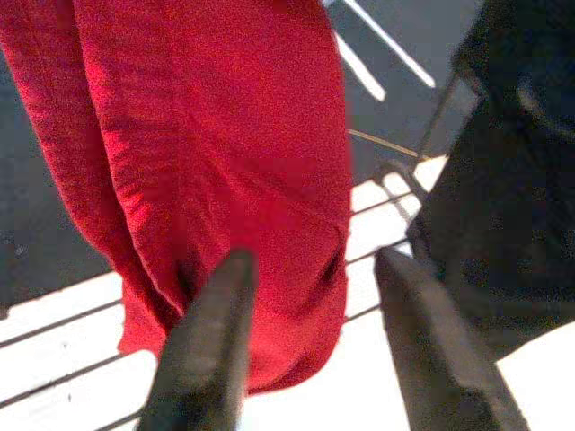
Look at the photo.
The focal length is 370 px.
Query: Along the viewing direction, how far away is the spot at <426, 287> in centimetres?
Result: Roughly 8.1 centimetres
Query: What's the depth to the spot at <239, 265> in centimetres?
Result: Roughly 9.0 centimetres
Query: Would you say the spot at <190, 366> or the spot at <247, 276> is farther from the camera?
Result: The spot at <247, 276>
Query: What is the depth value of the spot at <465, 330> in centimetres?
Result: Roughly 7.0 centimetres
